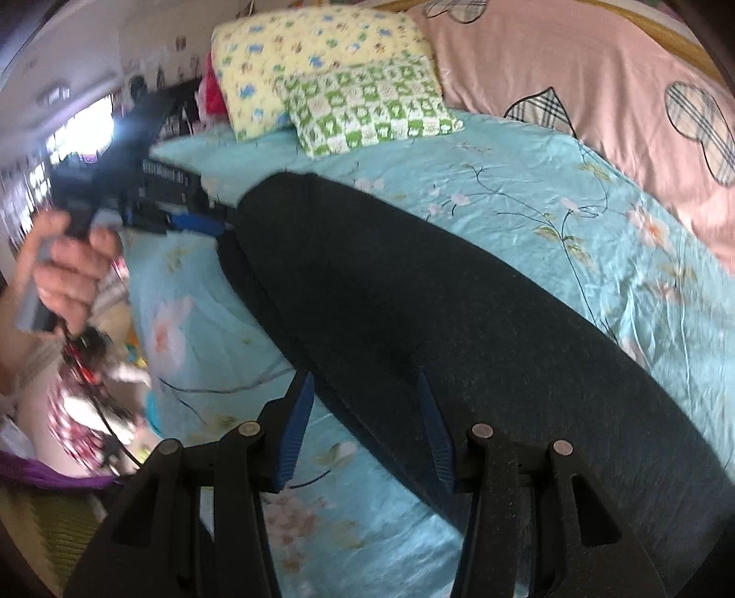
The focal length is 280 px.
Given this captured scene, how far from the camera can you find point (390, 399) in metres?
0.134

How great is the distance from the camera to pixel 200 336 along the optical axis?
184 millimetres

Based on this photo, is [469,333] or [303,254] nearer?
[469,333]

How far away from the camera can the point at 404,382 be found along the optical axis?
136mm

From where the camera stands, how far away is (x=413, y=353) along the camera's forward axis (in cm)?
14.3

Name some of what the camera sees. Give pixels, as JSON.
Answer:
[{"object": "dark pants", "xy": [414, 299]}]

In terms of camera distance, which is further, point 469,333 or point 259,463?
point 469,333

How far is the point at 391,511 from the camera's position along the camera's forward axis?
0.343 feet

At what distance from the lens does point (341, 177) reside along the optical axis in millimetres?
364

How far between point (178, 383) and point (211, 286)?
0.092 m

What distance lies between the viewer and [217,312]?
199mm

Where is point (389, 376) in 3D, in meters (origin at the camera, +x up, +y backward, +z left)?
(-0.038, -0.140, -0.013)

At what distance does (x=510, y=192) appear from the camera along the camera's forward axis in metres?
0.315

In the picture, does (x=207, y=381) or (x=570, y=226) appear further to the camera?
(x=570, y=226)

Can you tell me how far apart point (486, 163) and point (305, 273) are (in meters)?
0.361

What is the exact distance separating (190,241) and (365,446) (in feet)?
0.942

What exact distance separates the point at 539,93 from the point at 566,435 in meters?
0.612

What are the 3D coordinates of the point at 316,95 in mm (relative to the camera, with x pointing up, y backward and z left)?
(394, -429, 91)
